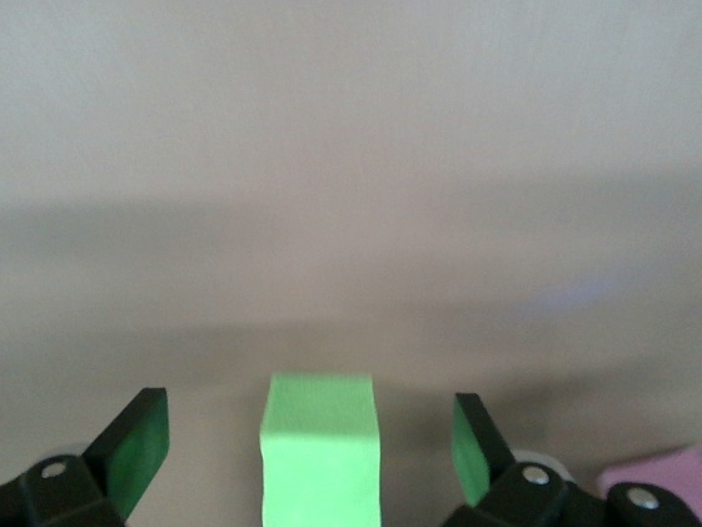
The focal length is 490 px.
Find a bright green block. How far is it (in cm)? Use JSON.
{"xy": [319, 431], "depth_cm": 22.5}
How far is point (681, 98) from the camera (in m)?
0.254
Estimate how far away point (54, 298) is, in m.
0.280
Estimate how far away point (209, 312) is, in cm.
28.1
